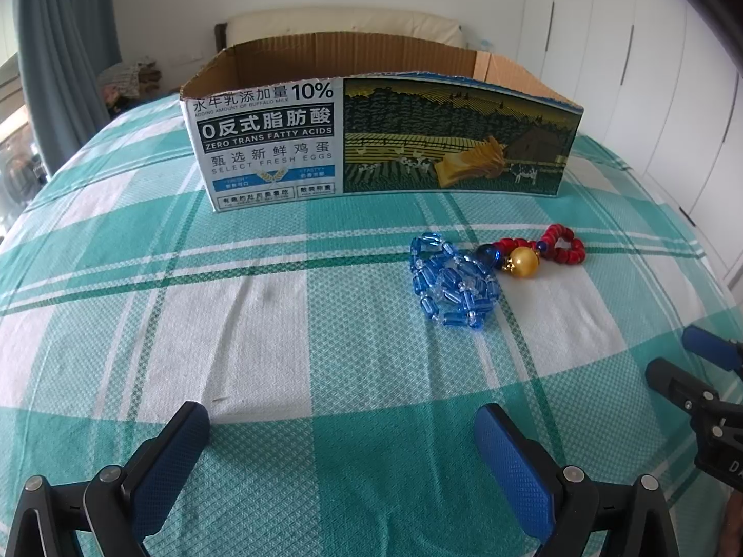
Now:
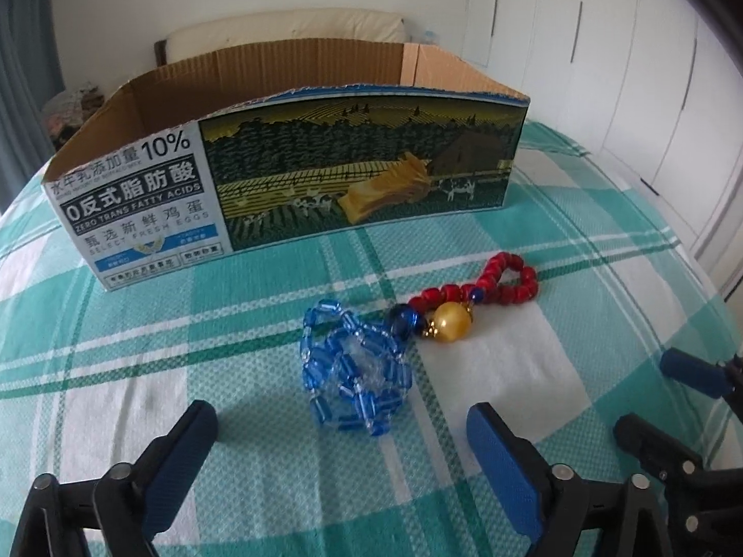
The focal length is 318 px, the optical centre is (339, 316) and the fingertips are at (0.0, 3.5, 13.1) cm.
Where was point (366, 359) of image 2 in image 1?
[463, 276]
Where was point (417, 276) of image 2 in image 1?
[494, 232]
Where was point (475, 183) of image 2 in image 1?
[537, 171]
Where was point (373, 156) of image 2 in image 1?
[466, 134]
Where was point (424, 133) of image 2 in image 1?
[504, 123]
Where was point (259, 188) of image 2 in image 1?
[378, 142]
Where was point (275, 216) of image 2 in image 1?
[384, 168]
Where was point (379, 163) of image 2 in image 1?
[469, 141]
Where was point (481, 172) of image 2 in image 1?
[542, 163]
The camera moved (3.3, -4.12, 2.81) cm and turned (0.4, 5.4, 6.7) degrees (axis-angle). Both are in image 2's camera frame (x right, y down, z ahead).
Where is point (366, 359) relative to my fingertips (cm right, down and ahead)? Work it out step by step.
Match in image 1: (463, 276)
Lens distortion: small
Without the rotation = (463, 276) rotated by (-0.4, -5.4, -6.7) degrees = (424, 267)
Disparity in y = 267 - 359 = -92 px
Pixels from centre = 267 - 316 = -49 px
Depth = (focal length * move down - pixels from centre * move ahead) / disparity = (318 * (-4.12) - (-49) * 2.81) / (-92) = (-1310.16 - (-137.69)) / (-92) = -1172.47 / (-92) = 12.7 cm
Right of the camera = (x - centre x) * depth / focal length = (366 - 339) * 12.7 / 318 = 1.1 cm
Down from the camera = (y - centre y) * depth / focal length = (359 - 316) * 12.7 / 318 = 1.7 cm
From the fingertips = (right, down, depth) - fingertips = (1.1, 1.7, 12.7) - (0.0, 3.5, 13.1) = (1.1, -1.8, -0.4) cm
Between the fingers? maybe
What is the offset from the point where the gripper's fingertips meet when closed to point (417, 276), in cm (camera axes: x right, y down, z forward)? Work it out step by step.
Match in image 1: (494, 232)
Lens distortion: too large to triangulate
Estimated depth: about 15.7 cm
Right of the camera: about 4.0 cm
Down from the camera: about -2.0 cm
From the fingertips = (right, down, depth) - fingertips = (4.0, -2.0, 15.7) - (0.0, 3.5, 13.1) = (4.0, -5.5, 2.6) cm
Between the fingers? no
